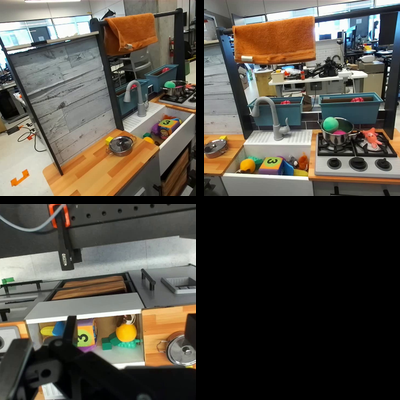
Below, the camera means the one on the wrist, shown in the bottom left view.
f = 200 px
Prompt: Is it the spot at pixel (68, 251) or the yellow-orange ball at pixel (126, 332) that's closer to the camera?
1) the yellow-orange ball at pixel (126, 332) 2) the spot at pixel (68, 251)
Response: 2

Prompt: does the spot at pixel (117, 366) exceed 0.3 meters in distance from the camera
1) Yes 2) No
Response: 1

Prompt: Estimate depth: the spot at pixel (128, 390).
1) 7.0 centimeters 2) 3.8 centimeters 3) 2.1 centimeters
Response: 1

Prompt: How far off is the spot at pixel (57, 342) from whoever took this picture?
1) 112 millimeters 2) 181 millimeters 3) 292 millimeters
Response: 1

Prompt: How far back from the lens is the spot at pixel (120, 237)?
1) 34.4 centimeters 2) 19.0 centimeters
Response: 1

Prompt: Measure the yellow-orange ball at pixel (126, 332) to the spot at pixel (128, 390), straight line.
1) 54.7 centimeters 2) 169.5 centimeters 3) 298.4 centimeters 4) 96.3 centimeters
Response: 1

